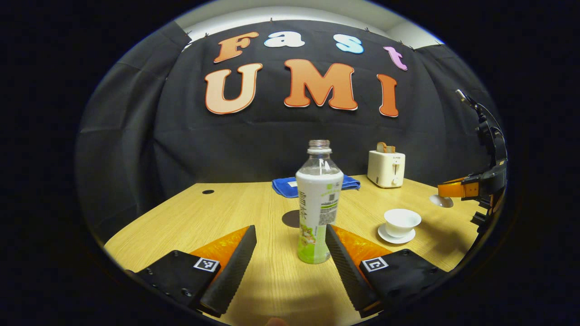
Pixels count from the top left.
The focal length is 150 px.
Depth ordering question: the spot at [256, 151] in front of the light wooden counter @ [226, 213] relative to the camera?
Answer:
no
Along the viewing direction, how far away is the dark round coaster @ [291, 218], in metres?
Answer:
0.366 metres
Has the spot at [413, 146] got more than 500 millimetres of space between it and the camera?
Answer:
yes
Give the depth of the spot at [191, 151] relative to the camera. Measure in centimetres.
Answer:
61.0 centimetres
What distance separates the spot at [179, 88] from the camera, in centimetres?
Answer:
53.4 centimetres
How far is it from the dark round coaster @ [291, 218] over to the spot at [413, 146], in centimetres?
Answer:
89.4 centimetres
